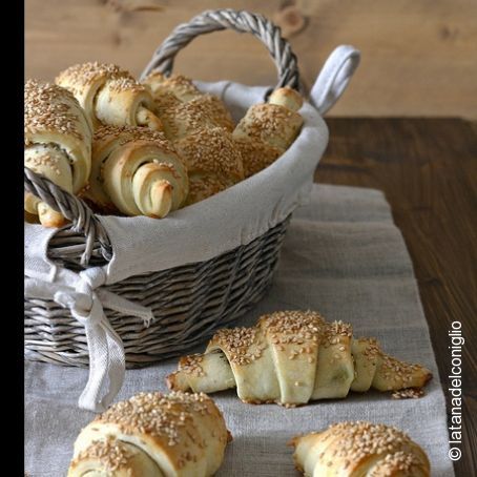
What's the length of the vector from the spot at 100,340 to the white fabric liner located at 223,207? 9.6 centimetres
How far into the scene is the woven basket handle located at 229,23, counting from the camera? 94.1 centimetres
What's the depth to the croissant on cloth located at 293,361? 77.5 centimetres
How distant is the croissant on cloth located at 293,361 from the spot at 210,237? 7.7 centimetres
